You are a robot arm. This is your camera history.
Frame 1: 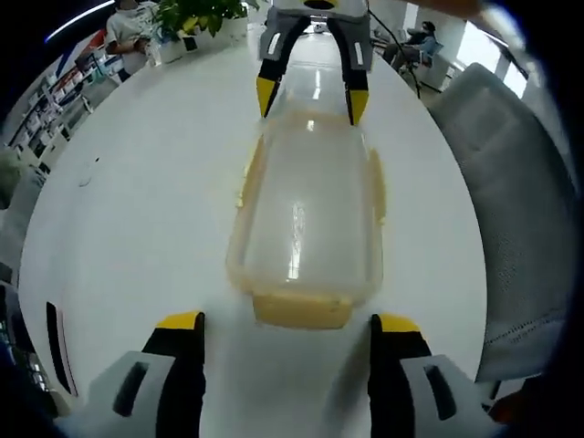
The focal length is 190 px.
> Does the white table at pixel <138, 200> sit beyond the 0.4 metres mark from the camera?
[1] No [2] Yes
1
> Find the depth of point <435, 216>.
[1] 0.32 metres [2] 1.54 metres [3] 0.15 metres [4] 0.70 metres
3
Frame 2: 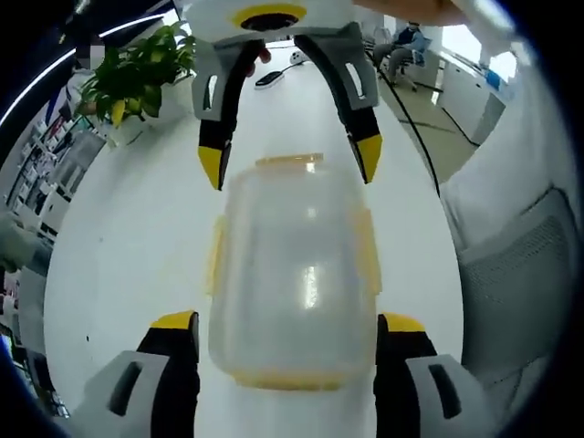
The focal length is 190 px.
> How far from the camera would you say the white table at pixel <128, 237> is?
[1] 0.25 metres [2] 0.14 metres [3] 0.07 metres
1
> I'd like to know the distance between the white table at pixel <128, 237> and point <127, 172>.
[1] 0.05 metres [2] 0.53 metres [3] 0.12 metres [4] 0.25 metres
4
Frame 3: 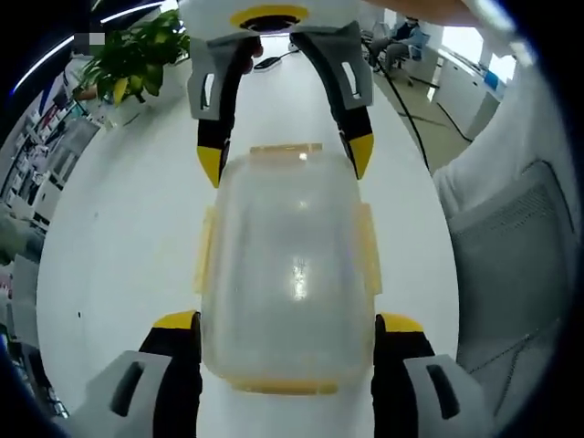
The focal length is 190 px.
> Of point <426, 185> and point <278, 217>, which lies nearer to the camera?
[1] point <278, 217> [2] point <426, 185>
1
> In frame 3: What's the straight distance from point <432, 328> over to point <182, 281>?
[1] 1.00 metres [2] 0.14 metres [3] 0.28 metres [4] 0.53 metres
3
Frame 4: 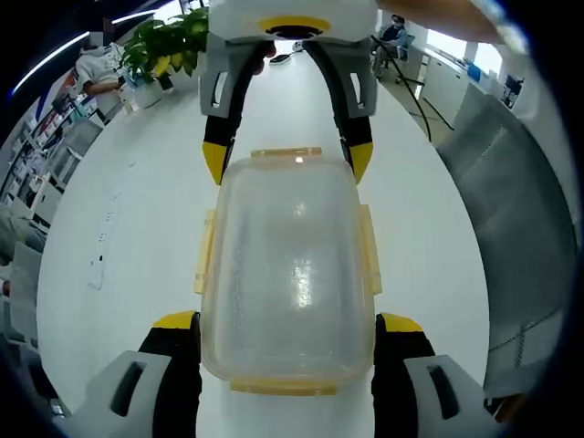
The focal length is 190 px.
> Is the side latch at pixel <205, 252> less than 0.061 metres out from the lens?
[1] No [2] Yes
1
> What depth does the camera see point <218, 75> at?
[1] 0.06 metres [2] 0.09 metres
2
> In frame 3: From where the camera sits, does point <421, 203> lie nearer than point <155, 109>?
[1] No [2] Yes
2
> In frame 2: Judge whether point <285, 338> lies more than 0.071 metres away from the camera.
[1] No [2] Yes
2
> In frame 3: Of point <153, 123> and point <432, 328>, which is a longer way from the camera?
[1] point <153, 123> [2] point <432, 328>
1
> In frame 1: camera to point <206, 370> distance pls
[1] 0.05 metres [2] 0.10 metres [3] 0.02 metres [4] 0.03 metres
2
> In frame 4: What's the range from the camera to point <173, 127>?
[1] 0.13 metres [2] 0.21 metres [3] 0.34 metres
3
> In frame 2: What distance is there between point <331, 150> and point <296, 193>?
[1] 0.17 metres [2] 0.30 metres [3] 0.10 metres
3
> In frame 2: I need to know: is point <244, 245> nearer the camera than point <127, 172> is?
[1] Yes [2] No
1
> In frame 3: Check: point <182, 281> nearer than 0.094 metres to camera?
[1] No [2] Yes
1
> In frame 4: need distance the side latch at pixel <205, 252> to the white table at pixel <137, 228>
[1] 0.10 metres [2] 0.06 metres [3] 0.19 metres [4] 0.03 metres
3
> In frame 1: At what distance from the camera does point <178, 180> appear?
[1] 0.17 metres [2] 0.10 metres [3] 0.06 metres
1
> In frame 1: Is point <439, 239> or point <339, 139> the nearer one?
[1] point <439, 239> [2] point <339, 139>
1
